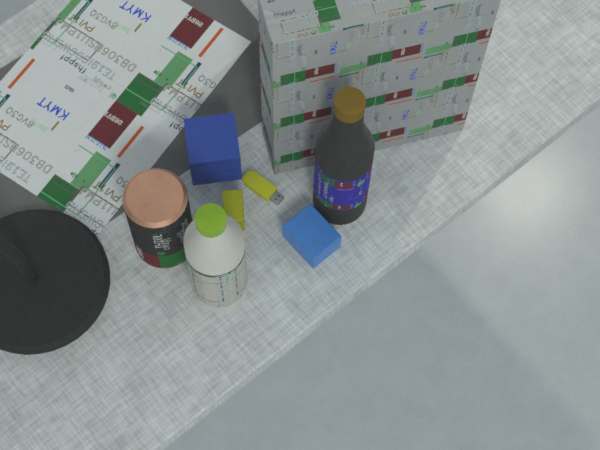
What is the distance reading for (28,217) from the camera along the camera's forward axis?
133.7 cm

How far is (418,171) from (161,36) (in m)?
0.34

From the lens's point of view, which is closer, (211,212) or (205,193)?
(211,212)

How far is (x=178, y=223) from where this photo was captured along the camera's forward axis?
124.1cm

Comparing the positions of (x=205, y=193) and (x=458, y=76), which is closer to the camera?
(x=458, y=76)

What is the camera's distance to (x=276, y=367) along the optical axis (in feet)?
6.36

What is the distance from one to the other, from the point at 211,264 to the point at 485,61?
0.46 meters

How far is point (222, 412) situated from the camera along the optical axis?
6.264ft

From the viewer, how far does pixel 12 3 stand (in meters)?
2.19

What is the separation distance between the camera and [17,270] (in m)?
1.31

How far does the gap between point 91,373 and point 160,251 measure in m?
0.15

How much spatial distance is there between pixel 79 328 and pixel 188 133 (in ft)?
0.79

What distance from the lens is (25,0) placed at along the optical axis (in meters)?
2.20

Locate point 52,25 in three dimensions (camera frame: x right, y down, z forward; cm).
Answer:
(-29.2, -23.6, 145.1)

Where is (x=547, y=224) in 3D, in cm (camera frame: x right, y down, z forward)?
(41.2, -0.1, 204.0)

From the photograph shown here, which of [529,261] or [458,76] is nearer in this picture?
[458,76]

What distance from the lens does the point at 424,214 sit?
136.5 centimetres
